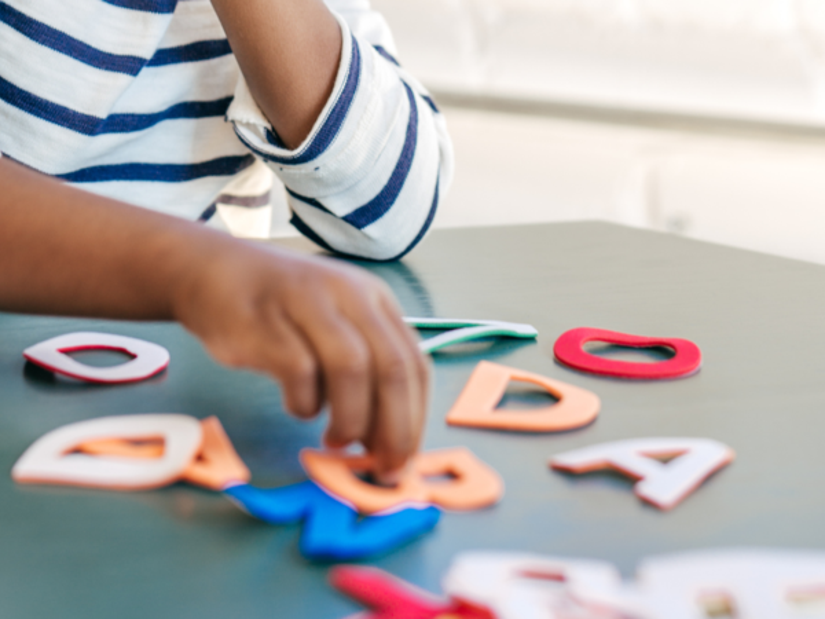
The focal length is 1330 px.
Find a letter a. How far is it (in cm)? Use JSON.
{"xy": [652, 468], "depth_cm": 42.6}
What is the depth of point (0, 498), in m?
0.406
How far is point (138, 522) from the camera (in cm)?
39.3
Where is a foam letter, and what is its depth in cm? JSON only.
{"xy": [332, 520], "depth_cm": 38.6}
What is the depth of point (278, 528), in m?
0.390
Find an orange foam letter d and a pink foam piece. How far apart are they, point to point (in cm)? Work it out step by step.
Orange foam letter d: pixel (520, 420), depth ≈ 46.9 cm
Pink foam piece: pixel (620, 367), depth ≈ 53.2 cm
Difference across the image ≈ 5.2 cm
Depth difference = 53.2 - 46.9 = 6.3 cm
Straight-line distance = √(difference across the image² + depth difference²) = √(5.2² + 6.3²) = 8.2 cm
